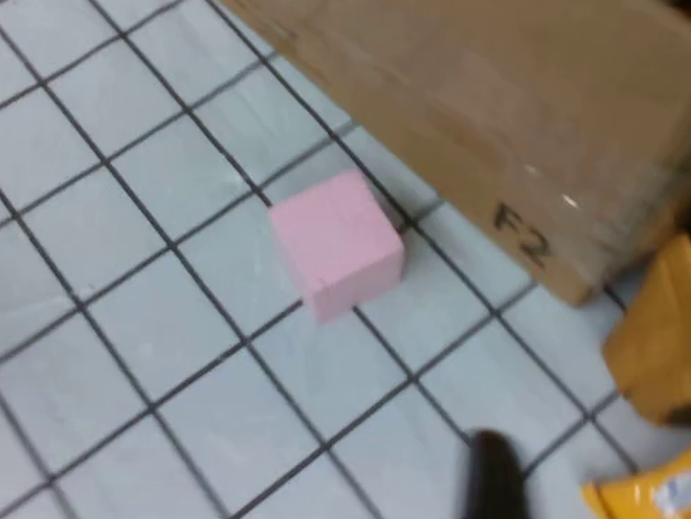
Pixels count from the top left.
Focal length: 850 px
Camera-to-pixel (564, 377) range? roughly 30.7 cm
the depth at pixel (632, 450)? roughly 29.9 cm
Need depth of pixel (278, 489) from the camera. roughly 29.4 cm
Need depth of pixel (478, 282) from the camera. roughly 32.1 cm
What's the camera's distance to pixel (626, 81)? roughly 20.9 cm
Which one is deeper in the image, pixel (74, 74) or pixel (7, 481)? pixel (74, 74)
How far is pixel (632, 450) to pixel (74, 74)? roughly 25.9 cm
